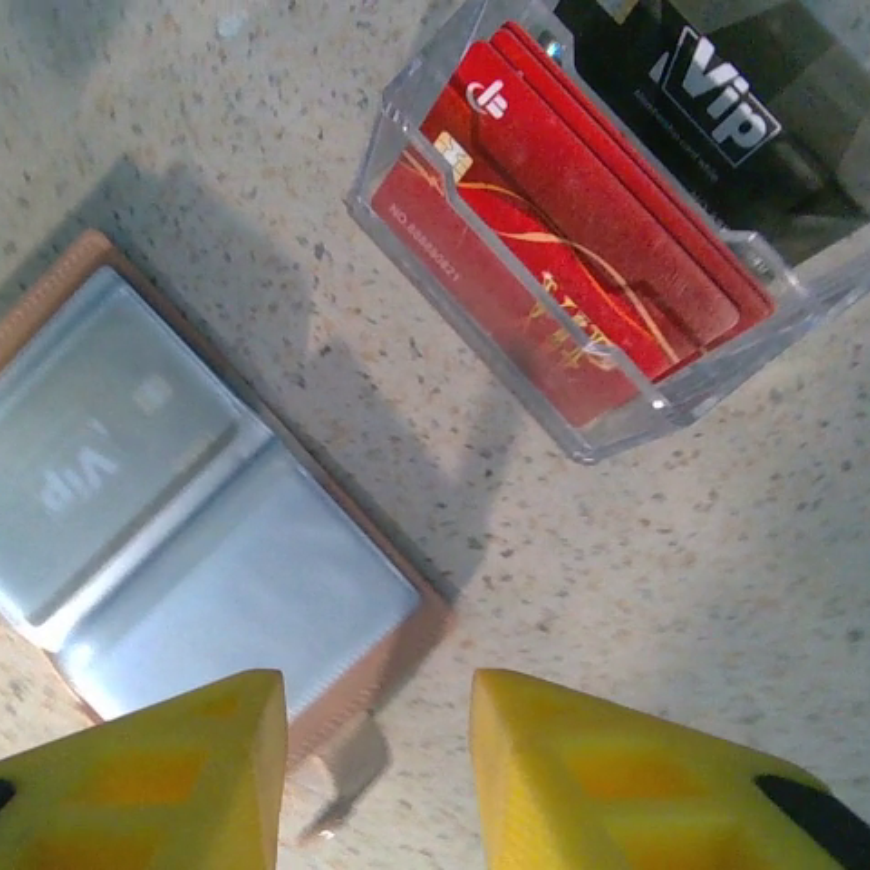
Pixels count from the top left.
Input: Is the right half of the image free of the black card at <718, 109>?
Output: no
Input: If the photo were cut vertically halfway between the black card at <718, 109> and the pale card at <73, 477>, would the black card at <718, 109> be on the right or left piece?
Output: right
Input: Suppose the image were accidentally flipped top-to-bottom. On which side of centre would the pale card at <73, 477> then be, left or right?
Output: left
